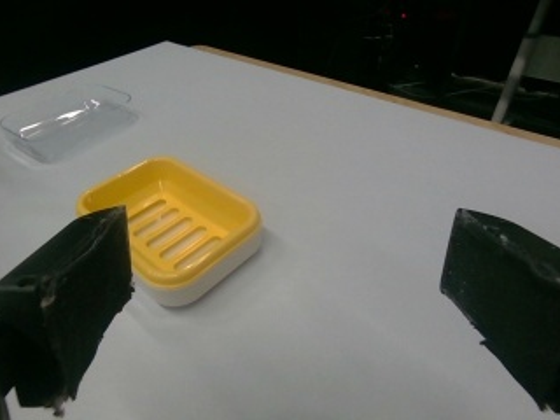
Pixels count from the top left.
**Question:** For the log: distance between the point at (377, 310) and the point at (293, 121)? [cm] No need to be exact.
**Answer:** roughly 27 centimeters

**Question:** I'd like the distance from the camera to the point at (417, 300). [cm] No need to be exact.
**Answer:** roughly 26 centimeters

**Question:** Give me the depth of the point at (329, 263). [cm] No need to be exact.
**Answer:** roughly 28 centimeters

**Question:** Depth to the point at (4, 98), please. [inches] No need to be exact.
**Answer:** roughly 20 inches

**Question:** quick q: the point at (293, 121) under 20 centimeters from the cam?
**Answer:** no

